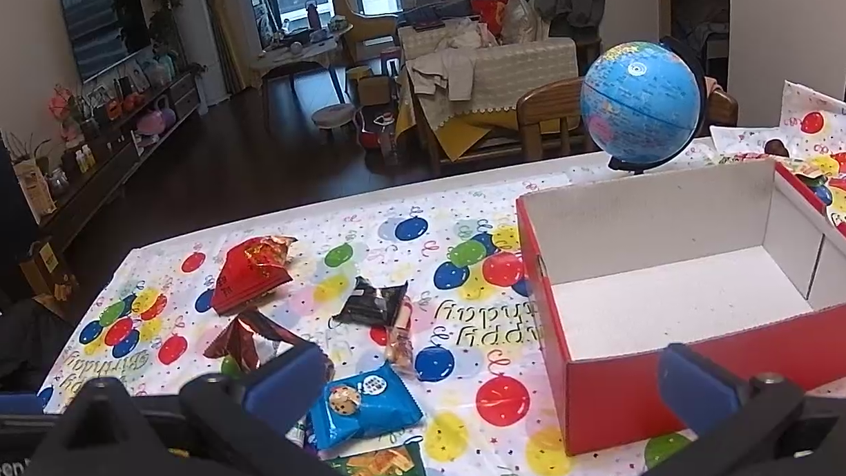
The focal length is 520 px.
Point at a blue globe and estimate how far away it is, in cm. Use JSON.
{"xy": [641, 106], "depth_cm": 49.7}
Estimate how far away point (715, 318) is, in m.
0.447
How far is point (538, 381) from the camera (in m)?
0.417
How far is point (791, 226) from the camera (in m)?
0.459
